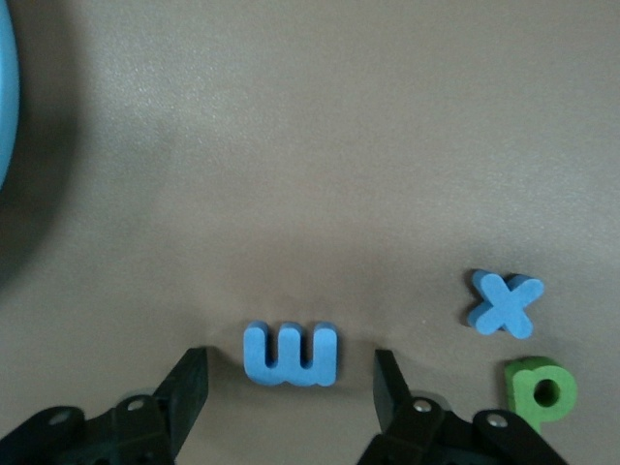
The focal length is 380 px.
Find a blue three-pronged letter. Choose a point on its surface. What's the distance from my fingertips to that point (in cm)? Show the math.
Where the fingertips would meet: pixel (289, 378), depth: about 16.4 cm
Blue three-pronged letter: pixel (292, 354), depth: about 14.7 cm
Forward = object depth - fingertip depth = 14.7 - 16.4 = -1.7 cm
Right of the fingertips: about 0.2 cm
Down from the fingertips: about -1.6 cm
Straight-line distance = sqrt(forward^2 + right^2 + down^2) = sqrt((-1.7)^2 + 0.2^2 + (-1.6)^2) = 2.3 cm
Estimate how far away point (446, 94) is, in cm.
14.0
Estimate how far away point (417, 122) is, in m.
0.14
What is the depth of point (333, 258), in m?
0.15
